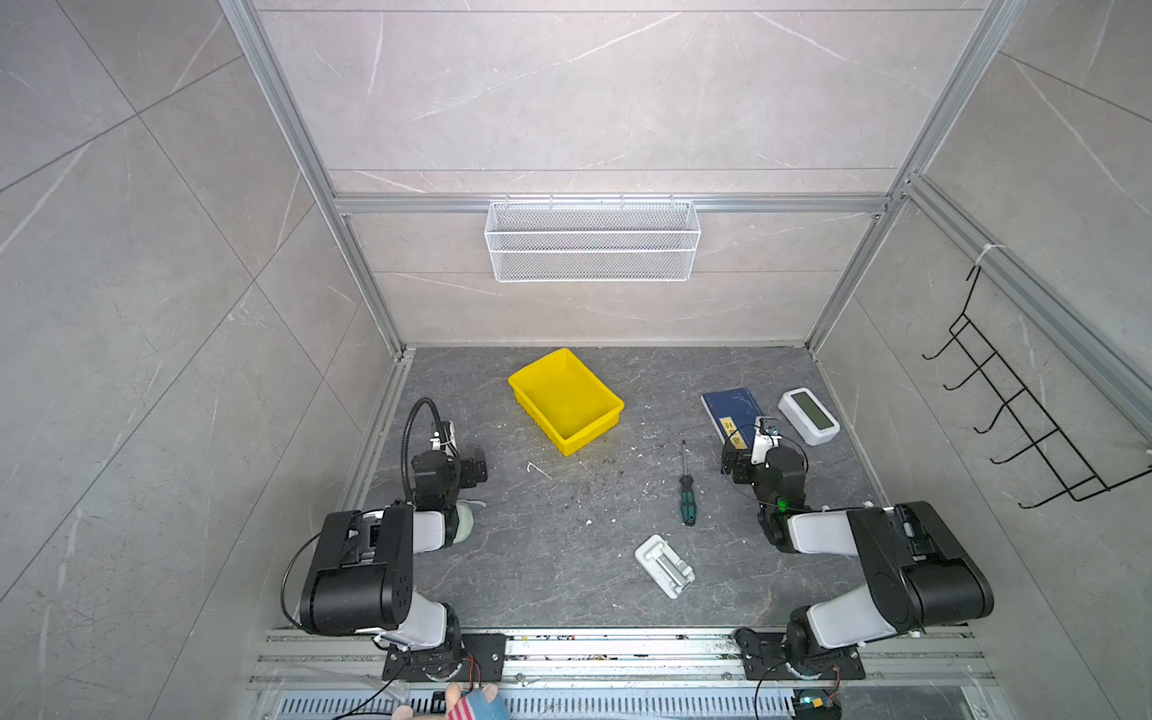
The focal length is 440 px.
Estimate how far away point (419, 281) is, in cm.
110.8
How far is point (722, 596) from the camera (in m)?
0.816
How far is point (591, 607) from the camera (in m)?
0.804
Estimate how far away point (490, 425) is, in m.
1.068
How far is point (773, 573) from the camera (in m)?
0.846
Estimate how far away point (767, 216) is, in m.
0.985
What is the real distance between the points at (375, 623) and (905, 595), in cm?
53.7
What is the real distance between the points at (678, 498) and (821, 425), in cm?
38.7
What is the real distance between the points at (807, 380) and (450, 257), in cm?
96.9
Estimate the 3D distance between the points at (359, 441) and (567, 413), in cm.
52.6
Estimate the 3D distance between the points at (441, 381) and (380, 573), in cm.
75.2
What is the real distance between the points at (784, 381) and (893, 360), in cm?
25.0
